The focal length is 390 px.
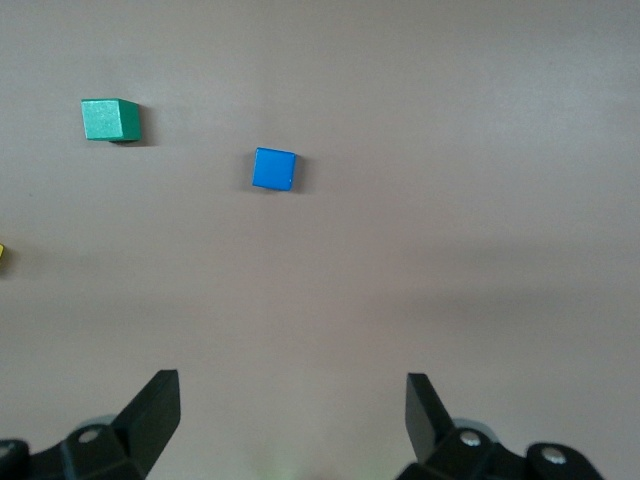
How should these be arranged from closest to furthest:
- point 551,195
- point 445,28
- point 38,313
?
1. point 445,28
2. point 551,195
3. point 38,313

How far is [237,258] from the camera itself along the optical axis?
571 millimetres

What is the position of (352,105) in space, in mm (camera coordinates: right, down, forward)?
(41, -186, 528)

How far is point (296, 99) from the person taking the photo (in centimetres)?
52.7

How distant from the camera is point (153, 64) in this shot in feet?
1.703

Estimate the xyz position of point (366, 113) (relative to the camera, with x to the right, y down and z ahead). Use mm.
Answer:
(60, -176, 530)

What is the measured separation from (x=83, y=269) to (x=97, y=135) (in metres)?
0.209

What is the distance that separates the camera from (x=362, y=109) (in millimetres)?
529

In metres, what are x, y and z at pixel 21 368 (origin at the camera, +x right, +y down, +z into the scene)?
(-0.478, 0.202, 0.609)

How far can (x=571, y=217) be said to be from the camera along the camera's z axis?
555 millimetres

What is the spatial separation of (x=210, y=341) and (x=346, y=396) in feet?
0.758

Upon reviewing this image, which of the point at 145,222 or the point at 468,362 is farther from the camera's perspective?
the point at 468,362

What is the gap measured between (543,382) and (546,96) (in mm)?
431

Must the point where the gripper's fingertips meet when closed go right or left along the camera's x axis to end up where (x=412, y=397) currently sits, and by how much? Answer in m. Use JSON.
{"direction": "right", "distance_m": 0.043}

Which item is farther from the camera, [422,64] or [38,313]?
[38,313]

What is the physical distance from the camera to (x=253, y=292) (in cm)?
58.1

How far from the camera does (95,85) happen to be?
525 millimetres

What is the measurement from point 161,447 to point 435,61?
53.6cm

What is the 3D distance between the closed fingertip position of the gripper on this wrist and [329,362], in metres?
0.458

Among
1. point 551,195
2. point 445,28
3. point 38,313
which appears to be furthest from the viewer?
point 38,313

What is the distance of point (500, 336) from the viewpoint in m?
0.592

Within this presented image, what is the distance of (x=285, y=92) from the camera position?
20.68 inches

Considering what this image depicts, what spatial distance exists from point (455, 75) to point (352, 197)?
214 millimetres

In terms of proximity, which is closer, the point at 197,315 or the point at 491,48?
the point at 491,48

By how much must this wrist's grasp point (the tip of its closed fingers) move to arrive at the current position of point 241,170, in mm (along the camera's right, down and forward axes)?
(-104, -160, 382)

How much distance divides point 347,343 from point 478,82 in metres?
0.418

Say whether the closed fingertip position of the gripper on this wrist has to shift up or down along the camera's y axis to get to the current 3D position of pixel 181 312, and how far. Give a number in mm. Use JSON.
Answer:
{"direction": "down", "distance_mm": 48}
